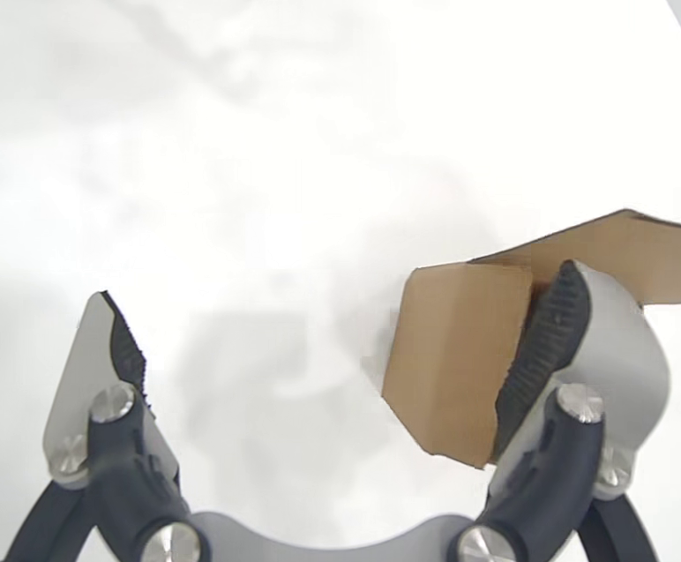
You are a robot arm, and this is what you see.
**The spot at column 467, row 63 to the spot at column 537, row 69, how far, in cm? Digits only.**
5.0

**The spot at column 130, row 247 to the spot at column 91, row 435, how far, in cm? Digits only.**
18.1

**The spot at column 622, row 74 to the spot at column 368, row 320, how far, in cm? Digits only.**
24.6

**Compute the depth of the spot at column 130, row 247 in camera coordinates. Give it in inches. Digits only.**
9.4

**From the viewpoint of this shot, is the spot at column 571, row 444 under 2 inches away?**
No.

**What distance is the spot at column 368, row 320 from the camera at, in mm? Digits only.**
251

